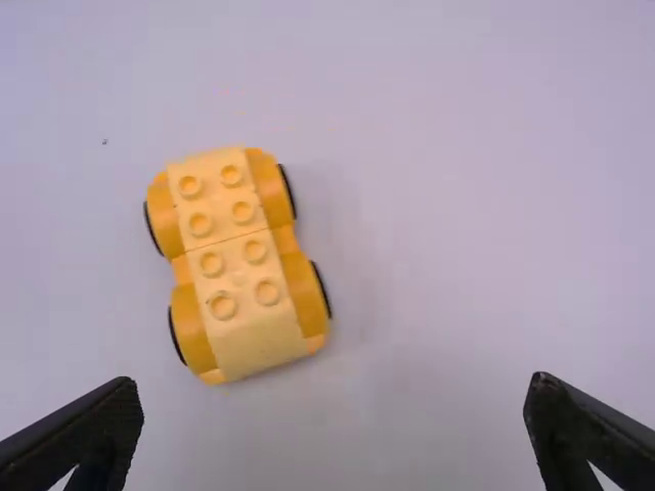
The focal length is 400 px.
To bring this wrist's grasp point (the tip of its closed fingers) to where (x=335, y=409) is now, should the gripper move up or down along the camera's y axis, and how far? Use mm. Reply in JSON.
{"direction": "down", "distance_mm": 32}

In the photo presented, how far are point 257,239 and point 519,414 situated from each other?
134 mm

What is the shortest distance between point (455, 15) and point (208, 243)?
206 mm

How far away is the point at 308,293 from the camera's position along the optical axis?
0.492 feet

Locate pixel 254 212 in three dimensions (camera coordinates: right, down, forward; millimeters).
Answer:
(-28, -14, 150)

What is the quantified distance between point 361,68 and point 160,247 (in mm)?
146

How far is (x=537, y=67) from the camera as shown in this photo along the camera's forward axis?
232mm

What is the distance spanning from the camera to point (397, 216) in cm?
19.6

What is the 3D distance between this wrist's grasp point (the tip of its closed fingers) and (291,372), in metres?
0.080

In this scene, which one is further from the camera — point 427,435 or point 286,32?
point 286,32

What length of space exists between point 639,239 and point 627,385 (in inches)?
2.90

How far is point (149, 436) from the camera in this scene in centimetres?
16.0

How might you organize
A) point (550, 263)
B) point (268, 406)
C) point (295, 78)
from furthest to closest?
point (295, 78)
point (550, 263)
point (268, 406)

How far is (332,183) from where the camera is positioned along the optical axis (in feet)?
0.655

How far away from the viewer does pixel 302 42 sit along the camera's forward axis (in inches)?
8.87

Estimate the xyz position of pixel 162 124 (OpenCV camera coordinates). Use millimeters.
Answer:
(-85, -64, 203)

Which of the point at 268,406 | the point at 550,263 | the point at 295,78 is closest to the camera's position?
the point at 268,406

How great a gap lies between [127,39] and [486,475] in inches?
10.94

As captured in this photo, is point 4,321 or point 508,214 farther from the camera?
point 508,214

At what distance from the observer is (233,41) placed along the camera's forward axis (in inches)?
8.75

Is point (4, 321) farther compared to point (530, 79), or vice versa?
point (530, 79)

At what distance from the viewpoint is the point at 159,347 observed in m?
0.170

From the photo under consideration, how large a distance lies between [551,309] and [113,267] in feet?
0.665

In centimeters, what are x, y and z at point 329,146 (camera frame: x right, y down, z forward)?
(0.0, -5.3, 20.6)

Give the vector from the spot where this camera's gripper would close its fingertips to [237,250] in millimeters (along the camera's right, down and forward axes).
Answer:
(-34, -35, 51)

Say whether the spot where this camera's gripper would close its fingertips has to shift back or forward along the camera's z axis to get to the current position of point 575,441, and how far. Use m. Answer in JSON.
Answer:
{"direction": "back", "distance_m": 0.019}

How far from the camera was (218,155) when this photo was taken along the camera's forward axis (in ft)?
0.517
